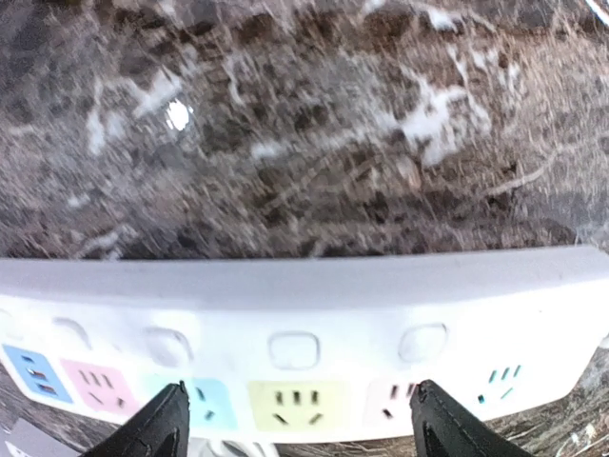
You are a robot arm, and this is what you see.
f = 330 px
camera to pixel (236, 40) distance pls It's roughly 8.8 cm from the lens.
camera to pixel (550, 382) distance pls It's roughly 10.9 cm from the lens.
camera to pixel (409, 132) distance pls It's roughly 9.9 cm from the lens.
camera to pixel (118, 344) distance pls It's roughly 9.8 cm from the lens.
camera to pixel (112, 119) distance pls It's roughly 9.8 cm from the lens.
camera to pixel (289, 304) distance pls It's roughly 9.2 cm from the lens.
